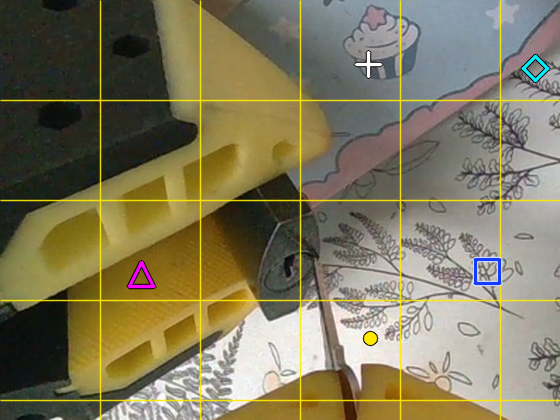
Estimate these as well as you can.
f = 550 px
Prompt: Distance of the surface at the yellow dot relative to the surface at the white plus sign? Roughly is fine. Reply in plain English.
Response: It comes to 8 centimeters.

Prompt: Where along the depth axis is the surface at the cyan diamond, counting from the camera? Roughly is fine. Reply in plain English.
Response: 14 centimeters or so.

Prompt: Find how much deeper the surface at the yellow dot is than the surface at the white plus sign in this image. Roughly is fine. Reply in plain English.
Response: 4 centimeters, approximately.

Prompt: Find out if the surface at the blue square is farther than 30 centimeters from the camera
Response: no

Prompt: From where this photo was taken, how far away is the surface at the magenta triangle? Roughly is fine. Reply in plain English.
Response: Approximately 12 centimeters.

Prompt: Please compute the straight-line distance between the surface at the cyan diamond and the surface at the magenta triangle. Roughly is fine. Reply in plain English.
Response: They're about 11 centimeters apart.

